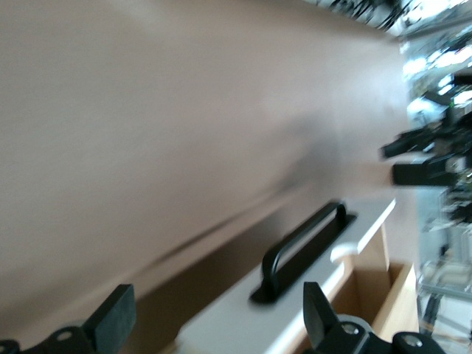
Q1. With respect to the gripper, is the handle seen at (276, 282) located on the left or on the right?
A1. Should be right.

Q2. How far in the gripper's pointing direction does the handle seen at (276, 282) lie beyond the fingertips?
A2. Roughly 103 mm ahead of the tips.

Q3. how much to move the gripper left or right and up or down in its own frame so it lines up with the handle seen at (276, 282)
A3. It's 46 mm right and 44 mm down in the gripper's frame.

